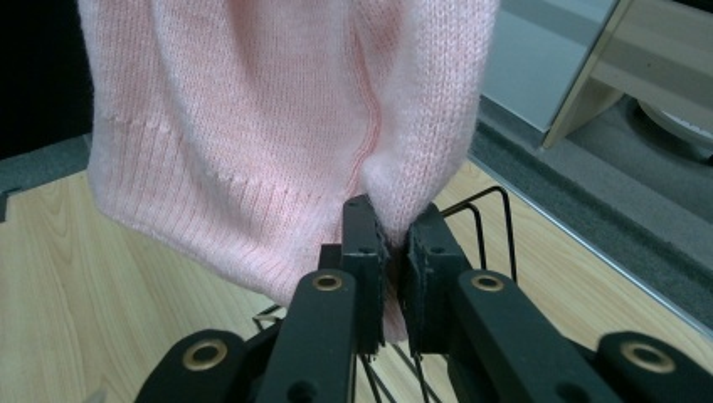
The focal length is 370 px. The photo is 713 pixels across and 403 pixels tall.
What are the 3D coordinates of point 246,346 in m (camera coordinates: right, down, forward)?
(-0.019, 0.025, 0.062)

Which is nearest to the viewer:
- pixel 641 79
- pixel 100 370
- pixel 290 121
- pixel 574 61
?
pixel 290 121

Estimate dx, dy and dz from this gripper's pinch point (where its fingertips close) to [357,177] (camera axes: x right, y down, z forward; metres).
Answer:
(-0.008, -0.015, 0.017)

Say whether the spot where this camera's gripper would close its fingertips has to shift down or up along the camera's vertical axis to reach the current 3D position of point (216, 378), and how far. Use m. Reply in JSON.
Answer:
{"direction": "down", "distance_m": 0.019}

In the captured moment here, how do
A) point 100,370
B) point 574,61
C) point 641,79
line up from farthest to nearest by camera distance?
point 574,61
point 641,79
point 100,370

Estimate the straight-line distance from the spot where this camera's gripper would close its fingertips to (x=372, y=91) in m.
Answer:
0.041

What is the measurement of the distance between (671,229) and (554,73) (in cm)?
64.3

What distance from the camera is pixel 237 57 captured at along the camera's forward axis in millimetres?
129

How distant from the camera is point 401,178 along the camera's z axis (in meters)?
0.090

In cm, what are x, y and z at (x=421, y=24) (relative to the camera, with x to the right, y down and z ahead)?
(1.4, -3.9, 7.9)

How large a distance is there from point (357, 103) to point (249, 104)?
0.044m

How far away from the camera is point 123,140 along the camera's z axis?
0.145 metres

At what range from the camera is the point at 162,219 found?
0.161 meters

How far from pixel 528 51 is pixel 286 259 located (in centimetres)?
142.0

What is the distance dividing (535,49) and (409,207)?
56.33 inches

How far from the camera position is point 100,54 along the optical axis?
123mm

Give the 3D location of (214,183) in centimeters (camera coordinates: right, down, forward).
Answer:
(-5.6, -0.7, 14.4)

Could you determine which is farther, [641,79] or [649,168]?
[649,168]

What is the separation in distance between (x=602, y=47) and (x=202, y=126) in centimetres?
137.1

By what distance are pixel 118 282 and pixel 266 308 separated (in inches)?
6.11

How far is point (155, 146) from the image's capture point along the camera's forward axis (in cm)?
14.8

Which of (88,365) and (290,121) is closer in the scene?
(290,121)

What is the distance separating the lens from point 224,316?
0.349 metres

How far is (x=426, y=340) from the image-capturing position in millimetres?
82

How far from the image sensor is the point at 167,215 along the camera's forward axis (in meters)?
0.161

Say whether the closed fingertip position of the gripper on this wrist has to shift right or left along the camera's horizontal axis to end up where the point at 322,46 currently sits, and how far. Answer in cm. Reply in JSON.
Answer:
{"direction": "left", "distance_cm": 2.0}

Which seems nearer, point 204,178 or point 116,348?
point 204,178
